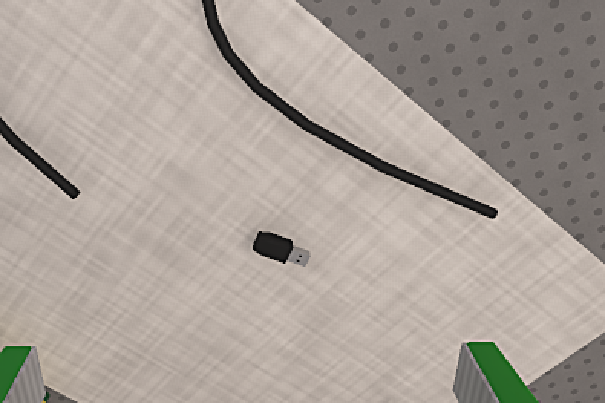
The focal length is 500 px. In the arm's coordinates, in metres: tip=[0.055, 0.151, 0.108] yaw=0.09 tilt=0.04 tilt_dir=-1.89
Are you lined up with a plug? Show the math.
Plug: at (279, 249)
Going straight down, the gripper lands at: (249, 94)
Offset right in the picture ≈ 0.017 m
Offset up in the picture ≈ -0.089 m
Picture right, in the arm's axes = (cos(yaw), sin(yaw)) = (cos(0.09), sin(0.09)) = (0.996, 0.090)
Picture up, in the arm's axes = (-sin(yaw), cos(yaw)) = (-0.090, 0.996)
Move = offset right × picture right + offset up × picture up = 0.017 × (0.996, 0.090) + (-0.089) × (-0.090, 0.996) = (0.025, -0.087) m
Target = tip + move = (0.055, 0.151) + (0.025, -0.087) = (0.080, 0.064) m
Distance to move = √(0.025² + (-0.087)²) = 0.091 m
Lined up (within 0.02 m)? 0.091 ≥ 0.02, so no
